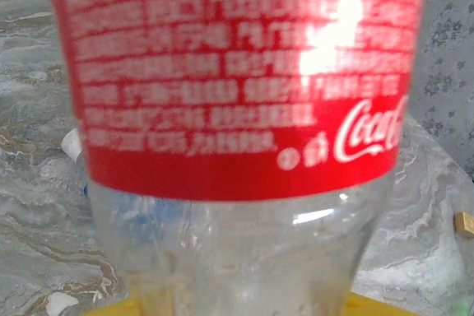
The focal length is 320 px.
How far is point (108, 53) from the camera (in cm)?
5.3
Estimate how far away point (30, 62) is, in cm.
33.9
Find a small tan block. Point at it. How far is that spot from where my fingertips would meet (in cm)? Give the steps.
Where the fingertips would meet: at (243, 306), depth ~ 9.3 cm
Small tan block: at (467, 223), depth ~ 45.9 cm
Ahead = object depth - fingertip depth = 45.9 - 9.3 = 36.6 cm
Right of the fingertips ~ 32.6 cm
Down from the fingertips ~ 2.0 cm
Straight-line distance = sqrt(ahead**2 + right**2 + down**2) = sqrt(36.6**2 + 32.6**2 + 2.0**2) = 49.1 cm
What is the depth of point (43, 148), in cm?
30.2
